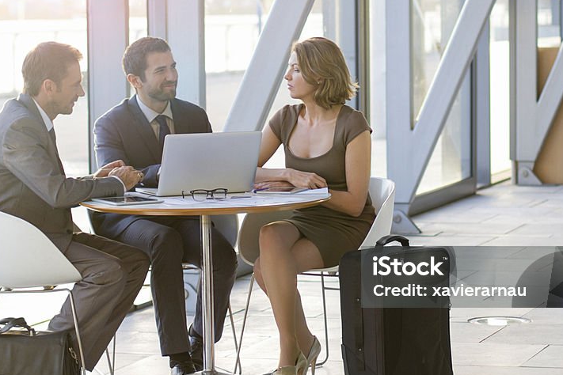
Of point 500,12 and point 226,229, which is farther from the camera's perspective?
point 500,12

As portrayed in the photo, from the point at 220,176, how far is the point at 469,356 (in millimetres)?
1578

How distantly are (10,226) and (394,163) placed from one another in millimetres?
8089

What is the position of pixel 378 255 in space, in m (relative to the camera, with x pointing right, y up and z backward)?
(0.32, -0.22, -7.56)

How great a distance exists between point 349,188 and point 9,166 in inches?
50.2

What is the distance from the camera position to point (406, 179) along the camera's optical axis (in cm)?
1548

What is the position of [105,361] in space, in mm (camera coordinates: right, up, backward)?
(-694, -690, -9203)

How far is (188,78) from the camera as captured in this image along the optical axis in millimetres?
11201

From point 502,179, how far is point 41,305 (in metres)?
10.9

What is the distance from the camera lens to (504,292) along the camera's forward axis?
463 inches

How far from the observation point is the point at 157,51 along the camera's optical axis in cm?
865

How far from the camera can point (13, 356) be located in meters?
7.67

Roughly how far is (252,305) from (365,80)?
18.2 feet

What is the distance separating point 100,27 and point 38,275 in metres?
3.34

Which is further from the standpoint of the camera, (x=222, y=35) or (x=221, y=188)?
(x=222, y=35)

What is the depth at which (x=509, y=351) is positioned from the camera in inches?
361

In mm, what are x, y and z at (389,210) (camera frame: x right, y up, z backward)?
(396, -82, -8504)

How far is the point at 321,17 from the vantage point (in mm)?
15839

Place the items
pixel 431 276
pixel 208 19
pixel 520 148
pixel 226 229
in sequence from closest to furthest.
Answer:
pixel 431 276, pixel 226 229, pixel 208 19, pixel 520 148

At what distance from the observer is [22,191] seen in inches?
312

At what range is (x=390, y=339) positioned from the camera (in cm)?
747

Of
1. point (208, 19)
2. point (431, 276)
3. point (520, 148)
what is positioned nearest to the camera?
point (431, 276)

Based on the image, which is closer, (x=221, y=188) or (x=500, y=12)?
(x=221, y=188)
